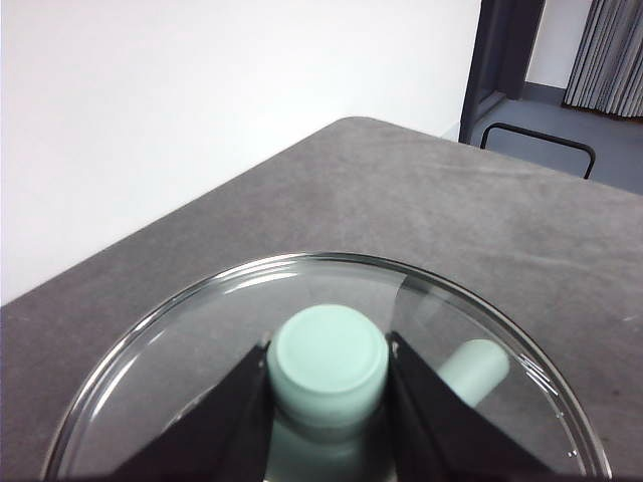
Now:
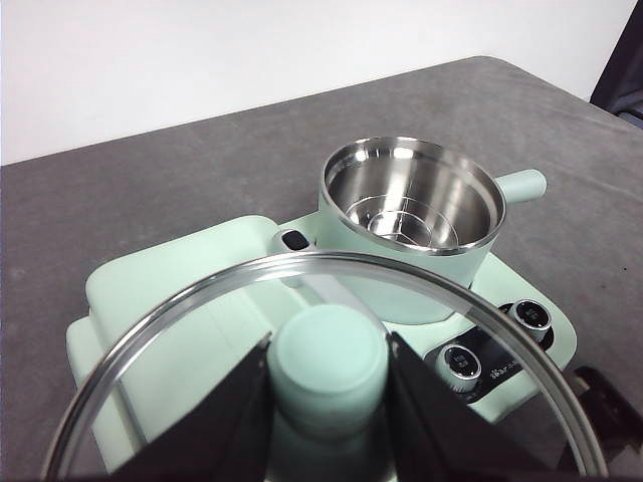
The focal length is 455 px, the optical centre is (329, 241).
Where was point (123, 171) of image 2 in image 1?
out of view
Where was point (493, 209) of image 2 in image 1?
out of view
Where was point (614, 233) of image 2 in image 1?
[580, 334]
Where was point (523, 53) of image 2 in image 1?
[388, 101]
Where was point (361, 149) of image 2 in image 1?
hidden
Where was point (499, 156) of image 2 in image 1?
[406, 253]
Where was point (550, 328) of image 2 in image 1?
out of view
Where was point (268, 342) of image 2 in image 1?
on the gripper
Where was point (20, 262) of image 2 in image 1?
out of view
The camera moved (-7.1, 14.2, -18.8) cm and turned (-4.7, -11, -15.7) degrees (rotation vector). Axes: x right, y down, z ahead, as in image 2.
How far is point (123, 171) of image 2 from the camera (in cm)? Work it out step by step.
Same point in image 1: out of view, so can't triangulate
Depth ~ 58.7 cm
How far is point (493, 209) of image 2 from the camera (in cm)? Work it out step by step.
Same point in image 1: out of view, so can't triangulate
Depth ~ 39.0 cm
